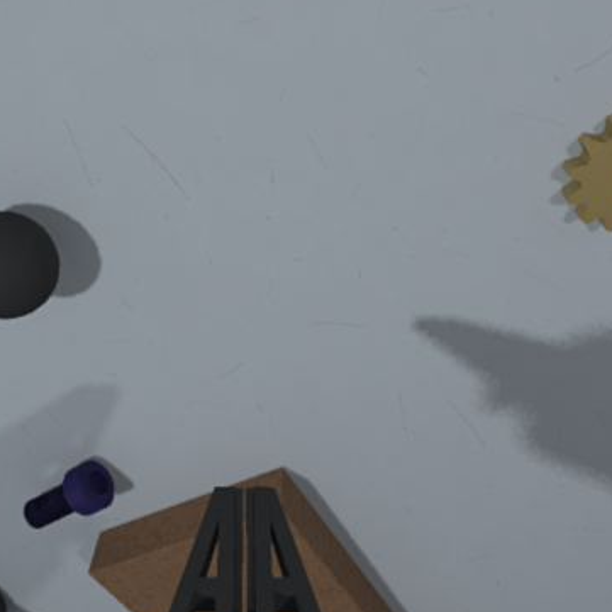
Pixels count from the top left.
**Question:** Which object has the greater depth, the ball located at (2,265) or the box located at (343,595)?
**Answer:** The box is deeper.

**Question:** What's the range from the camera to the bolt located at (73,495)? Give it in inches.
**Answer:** Maybe 12.0 inches.

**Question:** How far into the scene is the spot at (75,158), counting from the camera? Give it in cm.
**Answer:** It's 24.2 centimeters away.

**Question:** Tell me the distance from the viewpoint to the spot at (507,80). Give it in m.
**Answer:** Roughly 0.231 meters.

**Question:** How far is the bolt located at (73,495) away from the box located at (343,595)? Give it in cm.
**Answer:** Roughly 14.3 centimeters.

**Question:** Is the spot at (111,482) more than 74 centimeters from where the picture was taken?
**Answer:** Nope

